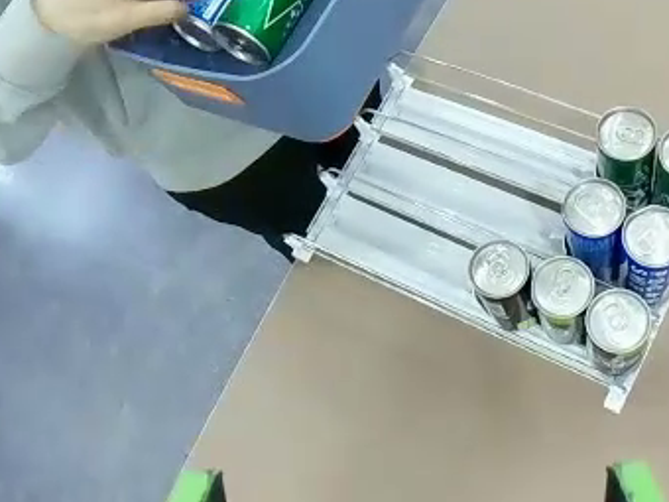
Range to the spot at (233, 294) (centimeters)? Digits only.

184.2

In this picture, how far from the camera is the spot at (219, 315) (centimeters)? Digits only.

183.1

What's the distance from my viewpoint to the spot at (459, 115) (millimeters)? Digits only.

760

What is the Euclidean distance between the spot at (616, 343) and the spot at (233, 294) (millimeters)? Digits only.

1416

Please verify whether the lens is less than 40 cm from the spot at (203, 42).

No

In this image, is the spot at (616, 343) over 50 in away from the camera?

No

